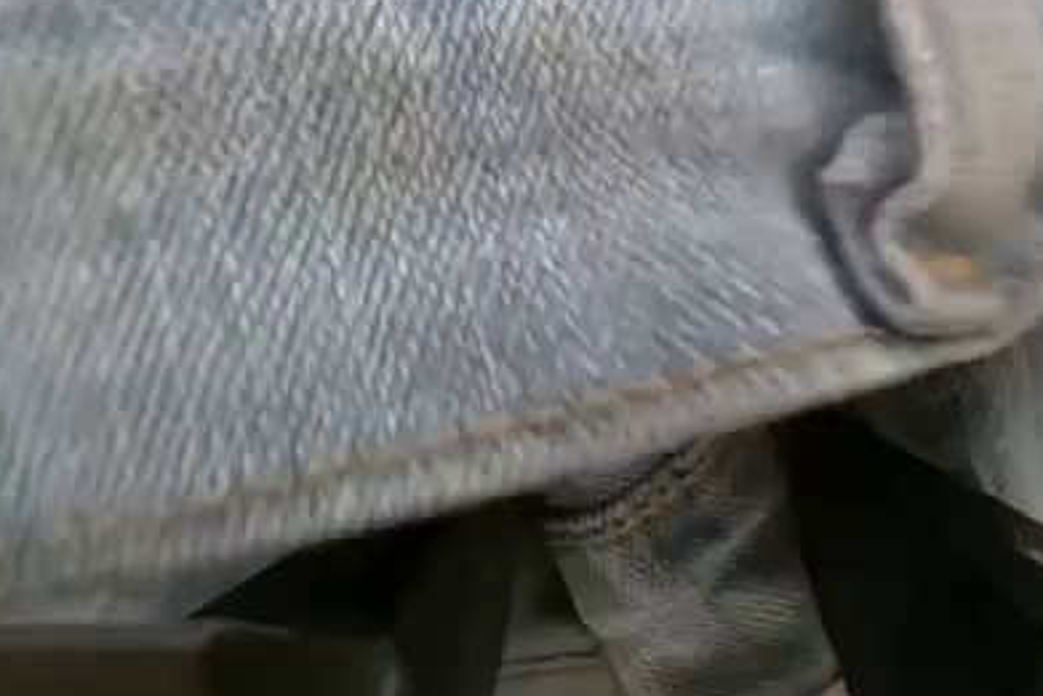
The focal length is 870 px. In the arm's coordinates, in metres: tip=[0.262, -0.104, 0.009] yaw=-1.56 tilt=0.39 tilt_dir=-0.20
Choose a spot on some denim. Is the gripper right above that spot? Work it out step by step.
Denim: pixel (342, 169)
Going straight down, the gripper lands at: (652, 450)
Error right in the picture: about -0.032 m
Error up in the picture: about 0.028 m
Picture right, in the arm's axes = (cos(yaw), sin(yaw)) = (cos(-1.56), sin(-1.56)) = (0.011, -1.000)
Picture up, in the arm's axes = (-sin(yaw), cos(yaw)) = (1.000, 0.011)
Move = error right * picture right + error up * picture up = -0.032 * (0.011, -1.000) + 0.028 * (1.000, 0.011) = (0.028, 0.032) m
Goal = tip + move = (0.262, -0.104) + (0.028, 0.032) = (0.290, -0.072) m
Length of the move = sqrt(0.028^2 + 0.032^2) = 0.043 m
Lined up (within 0.02 m)? 0.043 >= 0.02, so no
